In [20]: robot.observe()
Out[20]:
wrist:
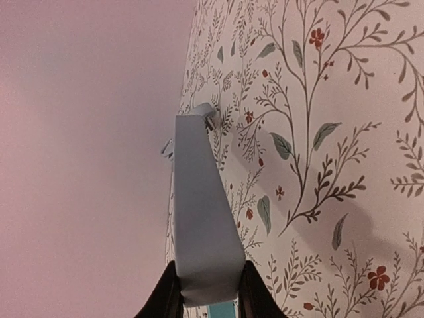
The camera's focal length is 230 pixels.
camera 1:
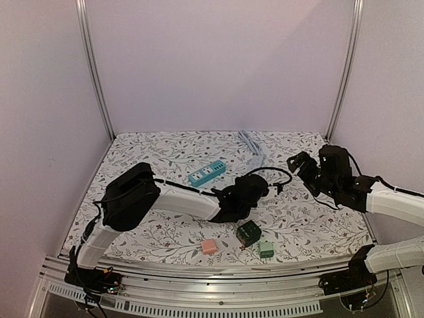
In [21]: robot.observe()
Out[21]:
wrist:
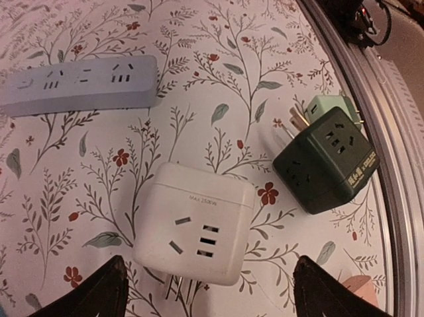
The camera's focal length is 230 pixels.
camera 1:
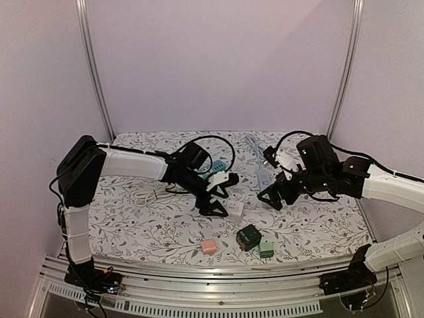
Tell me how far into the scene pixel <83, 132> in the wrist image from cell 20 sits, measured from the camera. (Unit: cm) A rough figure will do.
~43 cm
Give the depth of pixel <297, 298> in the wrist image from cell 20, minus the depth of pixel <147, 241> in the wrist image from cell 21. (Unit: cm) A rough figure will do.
4 cm
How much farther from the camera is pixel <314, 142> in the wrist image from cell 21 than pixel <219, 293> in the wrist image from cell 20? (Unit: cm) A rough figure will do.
5 cm
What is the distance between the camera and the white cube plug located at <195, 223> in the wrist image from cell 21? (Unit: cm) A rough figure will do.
~11 cm
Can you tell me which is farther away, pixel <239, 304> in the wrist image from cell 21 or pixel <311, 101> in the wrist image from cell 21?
Pixel <311, 101> in the wrist image from cell 21
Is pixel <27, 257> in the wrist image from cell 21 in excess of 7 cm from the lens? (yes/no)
Yes
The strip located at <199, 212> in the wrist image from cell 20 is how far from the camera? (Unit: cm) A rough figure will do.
~10 cm
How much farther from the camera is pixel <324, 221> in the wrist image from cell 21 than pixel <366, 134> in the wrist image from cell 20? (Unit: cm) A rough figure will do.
7 cm
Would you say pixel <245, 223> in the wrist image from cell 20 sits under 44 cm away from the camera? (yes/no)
Yes
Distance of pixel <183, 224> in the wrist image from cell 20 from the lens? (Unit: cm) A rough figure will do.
~9 cm
